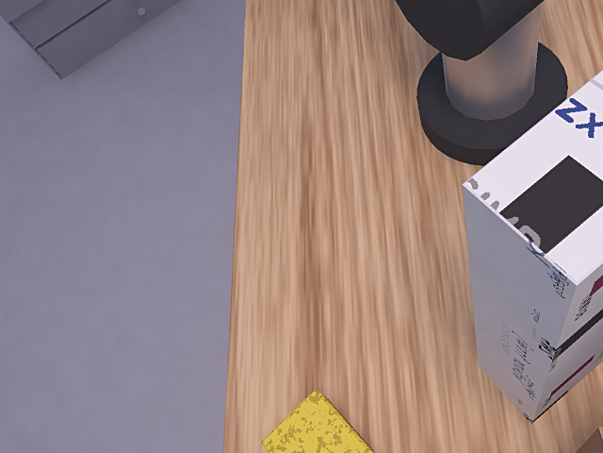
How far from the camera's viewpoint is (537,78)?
53.4cm

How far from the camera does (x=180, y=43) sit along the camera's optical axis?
193.1 cm

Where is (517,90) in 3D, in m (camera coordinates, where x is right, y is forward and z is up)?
(0.180, 0.500, 0.113)

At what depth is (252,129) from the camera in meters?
0.643

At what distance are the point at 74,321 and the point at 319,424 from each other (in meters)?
1.266

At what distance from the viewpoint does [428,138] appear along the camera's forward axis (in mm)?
573

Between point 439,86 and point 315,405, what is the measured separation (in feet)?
1.005

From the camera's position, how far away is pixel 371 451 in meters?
0.435

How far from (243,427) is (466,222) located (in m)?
0.320

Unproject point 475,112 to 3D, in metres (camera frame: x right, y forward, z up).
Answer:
(0.152, 0.526, 0.099)

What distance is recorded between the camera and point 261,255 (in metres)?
0.571

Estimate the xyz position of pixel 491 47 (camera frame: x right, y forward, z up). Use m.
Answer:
(0.142, 0.450, 0.134)

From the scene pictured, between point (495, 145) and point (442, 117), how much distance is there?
55mm

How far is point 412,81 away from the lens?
2.015 feet

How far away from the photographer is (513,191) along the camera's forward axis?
8.74 inches

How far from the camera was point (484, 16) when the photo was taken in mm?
382
